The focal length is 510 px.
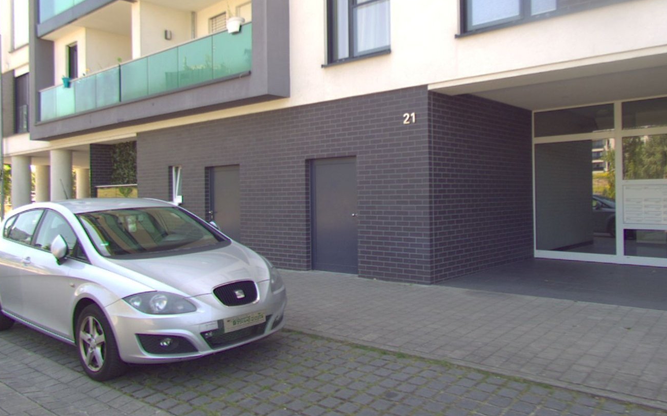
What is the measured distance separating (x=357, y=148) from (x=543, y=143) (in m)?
4.77

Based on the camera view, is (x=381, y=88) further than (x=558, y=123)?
No

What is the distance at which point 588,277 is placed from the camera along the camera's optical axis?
7696mm

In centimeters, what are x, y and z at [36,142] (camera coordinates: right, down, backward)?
(-958, -207, -1704)

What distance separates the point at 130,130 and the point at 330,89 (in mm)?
6719

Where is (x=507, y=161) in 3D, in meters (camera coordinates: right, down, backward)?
(3.31, -0.87, -9.57)

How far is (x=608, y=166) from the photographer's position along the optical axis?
14.2m

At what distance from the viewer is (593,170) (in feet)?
43.2

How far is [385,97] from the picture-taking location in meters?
8.11

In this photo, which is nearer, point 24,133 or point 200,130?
point 200,130

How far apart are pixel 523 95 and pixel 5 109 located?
18208 millimetres

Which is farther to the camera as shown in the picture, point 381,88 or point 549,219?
point 549,219

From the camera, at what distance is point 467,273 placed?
8432 mm

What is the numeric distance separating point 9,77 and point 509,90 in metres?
18.0

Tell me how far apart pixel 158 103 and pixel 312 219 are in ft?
15.2

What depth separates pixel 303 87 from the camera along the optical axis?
927 centimetres

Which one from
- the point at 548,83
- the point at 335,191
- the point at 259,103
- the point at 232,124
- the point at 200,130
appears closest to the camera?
the point at 548,83

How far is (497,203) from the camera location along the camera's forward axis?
9126 mm

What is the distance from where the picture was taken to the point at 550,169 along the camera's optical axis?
33.3 feet

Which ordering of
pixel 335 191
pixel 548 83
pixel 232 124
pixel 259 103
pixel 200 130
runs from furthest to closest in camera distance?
pixel 200 130, pixel 232 124, pixel 259 103, pixel 335 191, pixel 548 83

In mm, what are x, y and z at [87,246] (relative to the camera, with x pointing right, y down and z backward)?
(-2160, 328, -4656)

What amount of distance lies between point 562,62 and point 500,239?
3.67 m

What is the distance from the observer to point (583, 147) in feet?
41.6
